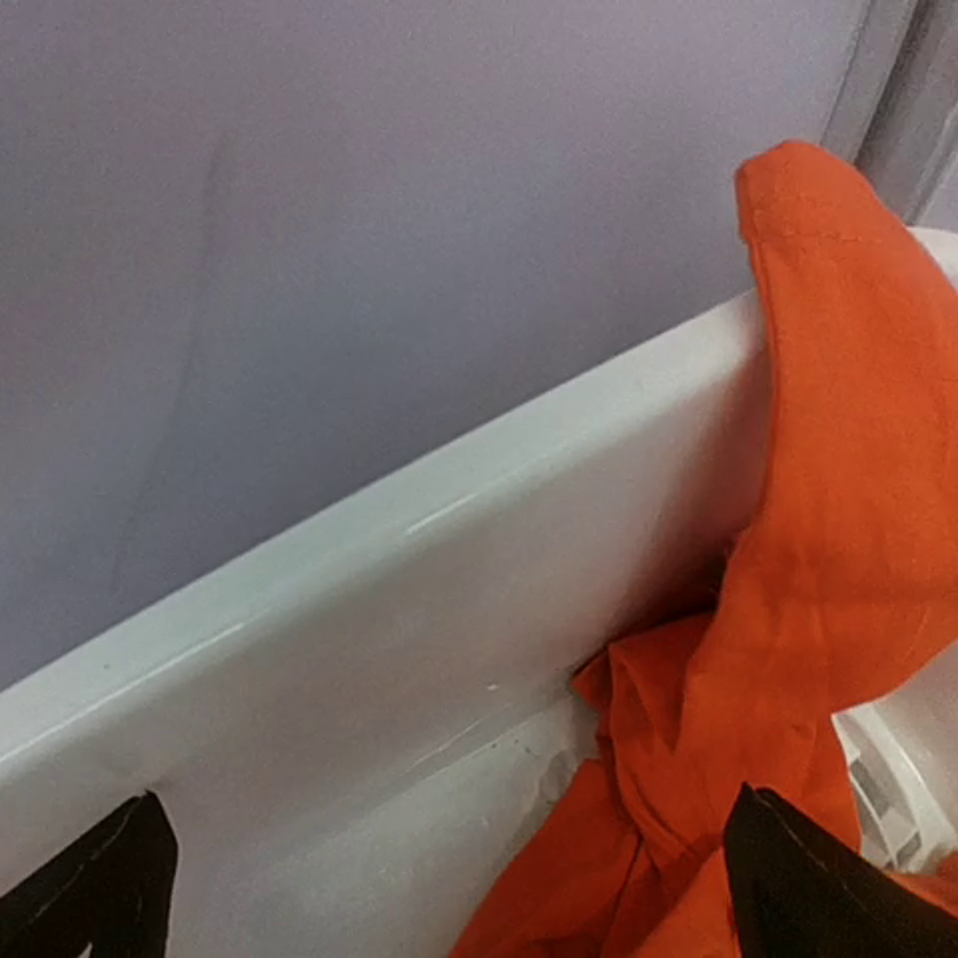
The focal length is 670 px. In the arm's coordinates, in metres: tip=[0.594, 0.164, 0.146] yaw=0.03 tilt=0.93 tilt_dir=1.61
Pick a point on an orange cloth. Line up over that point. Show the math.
Orange cloth: at (895, 527)
Going straight down, the gripper lands at: (459, 837)
Error right in the image ≈ 0.076 m
Error up in the image ≈ 0.042 m
Image right, in the arm's axes = (cos(yaw), sin(yaw)) = (cos(0.03), sin(0.03)) = (1.000, 0.030)
Image up, in the arm's axes = (-sin(yaw), cos(yaw)) = (-0.030, 1.000)
Move = error right · image right + error up · image up = 0.076 · (1.000, 0.030) + 0.042 · (-0.030, 1.000) = (0.075, 0.044) m
Target = tip + move = (0.594, 0.164) + (0.075, 0.044) = (0.669, 0.208) m
Length of the move = √(0.075² + 0.044²) = 0.087 m
Already lined up (within 0.02 m)? 0.087 ≥ 0.02, so no
